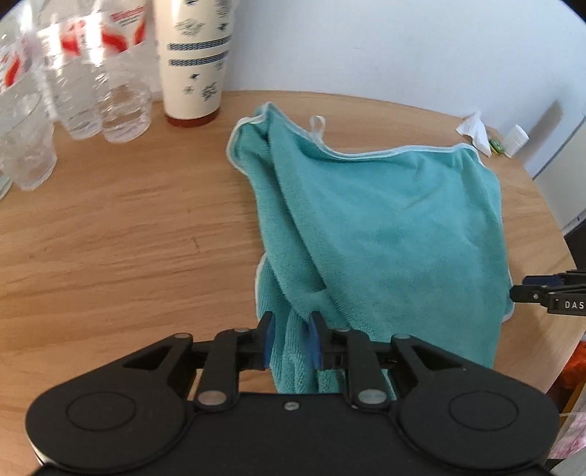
closer one (pixel (223, 244), pixel (236, 71)) ... Pixel (223, 244)
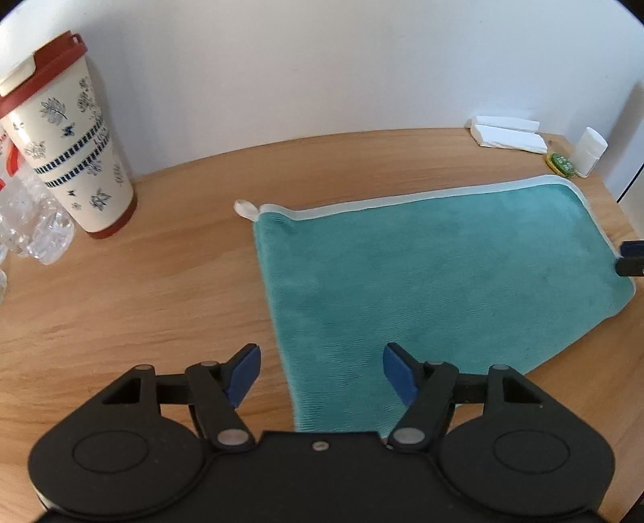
closer one (pixel (531, 351), pixel (485, 244)) ... Pixel (531, 351)
